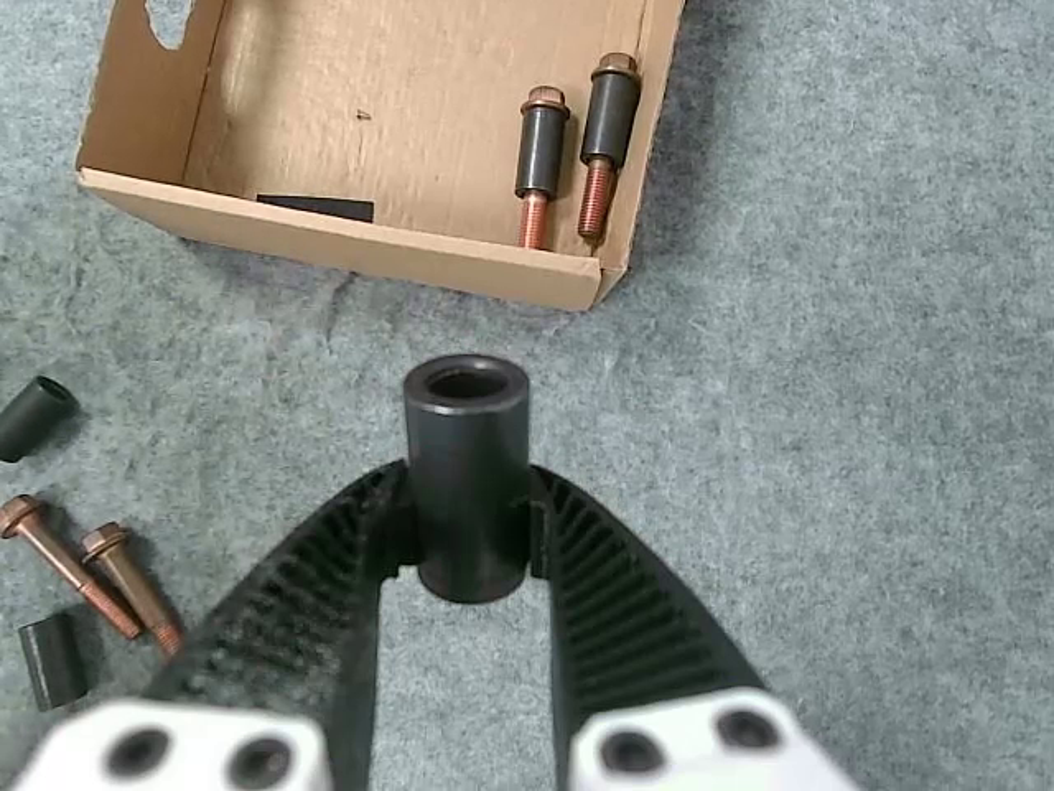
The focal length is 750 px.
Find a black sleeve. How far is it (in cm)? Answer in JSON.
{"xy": [470, 421], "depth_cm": 11.7}
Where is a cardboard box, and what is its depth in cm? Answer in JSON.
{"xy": [331, 246], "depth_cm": 27.7}
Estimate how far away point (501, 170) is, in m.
0.32
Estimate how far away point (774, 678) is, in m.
0.30
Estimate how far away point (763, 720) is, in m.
0.08
